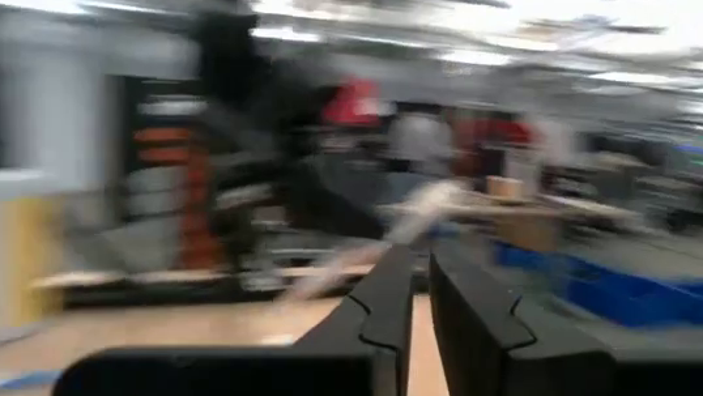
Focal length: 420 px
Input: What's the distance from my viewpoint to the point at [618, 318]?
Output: 2.70 meters
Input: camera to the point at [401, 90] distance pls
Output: 4.64 meters
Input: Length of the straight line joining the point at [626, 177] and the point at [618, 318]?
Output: 1.46 meters
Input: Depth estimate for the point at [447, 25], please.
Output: 4.48 meters
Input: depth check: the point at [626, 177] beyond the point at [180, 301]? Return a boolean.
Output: True
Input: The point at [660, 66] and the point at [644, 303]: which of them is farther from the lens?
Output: The point at [660, 66]
